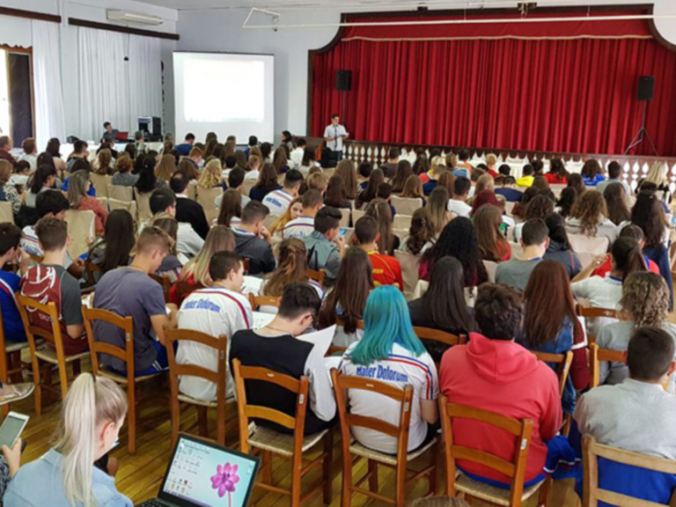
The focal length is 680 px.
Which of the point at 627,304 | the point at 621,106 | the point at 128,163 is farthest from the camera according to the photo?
the point at 621,106

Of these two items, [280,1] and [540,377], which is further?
[280,1]

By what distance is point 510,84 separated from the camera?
1415cm

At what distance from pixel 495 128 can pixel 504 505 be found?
496 inches

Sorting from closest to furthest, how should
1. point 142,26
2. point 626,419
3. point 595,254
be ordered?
point 626,419 → point 595,254 → point 142,26

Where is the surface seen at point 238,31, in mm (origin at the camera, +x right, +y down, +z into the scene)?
(-2413, -5364, 16278)

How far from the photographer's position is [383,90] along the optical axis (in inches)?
605

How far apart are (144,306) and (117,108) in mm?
12759

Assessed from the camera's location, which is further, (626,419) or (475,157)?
(475,157)

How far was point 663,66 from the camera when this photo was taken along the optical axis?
12732 millimetres

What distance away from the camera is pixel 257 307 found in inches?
148

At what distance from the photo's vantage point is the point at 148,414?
13.7ft

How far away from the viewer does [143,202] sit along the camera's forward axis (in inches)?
286

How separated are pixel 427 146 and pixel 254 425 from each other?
12.4 m

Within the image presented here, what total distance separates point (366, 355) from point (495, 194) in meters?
4.59

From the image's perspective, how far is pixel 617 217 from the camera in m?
6.36

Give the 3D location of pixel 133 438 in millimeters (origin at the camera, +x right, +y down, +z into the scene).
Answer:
(-1116, 1010, 3664)

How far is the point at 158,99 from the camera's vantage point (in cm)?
1664

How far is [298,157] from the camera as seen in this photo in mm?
12940

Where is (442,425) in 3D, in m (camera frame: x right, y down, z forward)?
(0.42, 0.70, 2.75)

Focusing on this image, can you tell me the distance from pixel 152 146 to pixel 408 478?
1182cm

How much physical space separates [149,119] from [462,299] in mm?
12690

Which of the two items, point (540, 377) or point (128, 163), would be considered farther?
point (128, 163)
